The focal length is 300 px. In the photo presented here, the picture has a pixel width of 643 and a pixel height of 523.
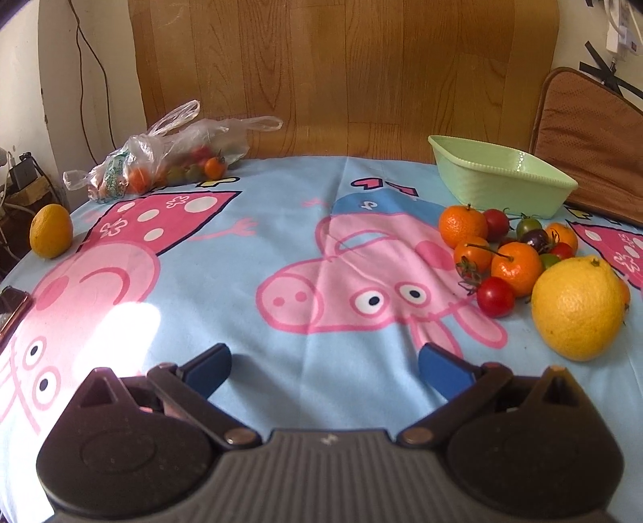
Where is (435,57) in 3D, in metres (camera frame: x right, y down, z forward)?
(0.163, -0.337, 0.348)

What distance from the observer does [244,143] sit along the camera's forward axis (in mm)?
411

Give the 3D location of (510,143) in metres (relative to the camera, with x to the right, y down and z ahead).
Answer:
(0.322, -0.236, 0.423)

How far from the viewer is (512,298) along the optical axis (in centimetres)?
16.2

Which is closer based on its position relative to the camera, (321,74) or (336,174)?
(336,174)

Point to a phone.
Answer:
(10, 310)

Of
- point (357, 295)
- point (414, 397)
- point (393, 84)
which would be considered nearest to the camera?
point (414, 397)

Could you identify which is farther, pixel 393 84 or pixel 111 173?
pixel 393 84

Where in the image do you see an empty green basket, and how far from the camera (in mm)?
(498, 177), 252 mm

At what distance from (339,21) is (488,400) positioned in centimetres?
49.9

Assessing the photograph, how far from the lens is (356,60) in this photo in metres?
0.375

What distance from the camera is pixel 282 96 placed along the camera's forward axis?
0.434 meters

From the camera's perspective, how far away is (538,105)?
1.183ft

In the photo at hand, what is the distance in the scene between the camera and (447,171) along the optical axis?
0.314 meters

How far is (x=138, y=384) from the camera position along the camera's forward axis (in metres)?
0.082

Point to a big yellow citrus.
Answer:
(577,308)

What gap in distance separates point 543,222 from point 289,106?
0.422m

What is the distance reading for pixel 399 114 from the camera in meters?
0.432

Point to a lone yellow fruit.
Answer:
(51, 236)

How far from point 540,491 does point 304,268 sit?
0.624 feet

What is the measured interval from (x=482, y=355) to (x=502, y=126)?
45.4cm
